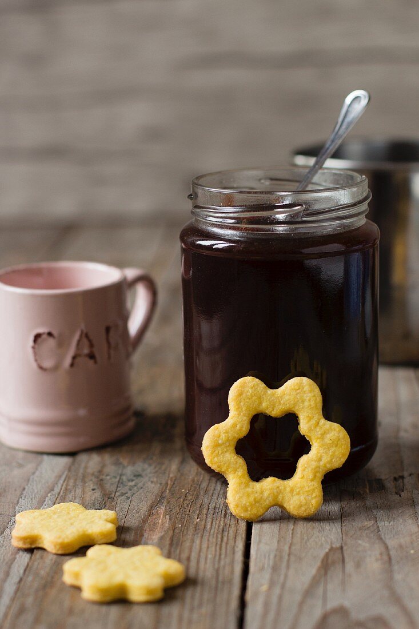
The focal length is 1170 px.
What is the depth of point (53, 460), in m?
0.546
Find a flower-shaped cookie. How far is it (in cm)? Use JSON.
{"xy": [307, 465], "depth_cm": 47.7}
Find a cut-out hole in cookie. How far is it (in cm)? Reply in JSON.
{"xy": [272, 446], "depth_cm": 49.2}
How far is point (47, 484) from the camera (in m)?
0.521
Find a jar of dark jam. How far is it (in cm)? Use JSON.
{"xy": [281, 306], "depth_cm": 47.9}
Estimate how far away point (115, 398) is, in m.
0.561
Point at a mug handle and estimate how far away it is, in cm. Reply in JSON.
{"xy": [140, 303], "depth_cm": 61.0}
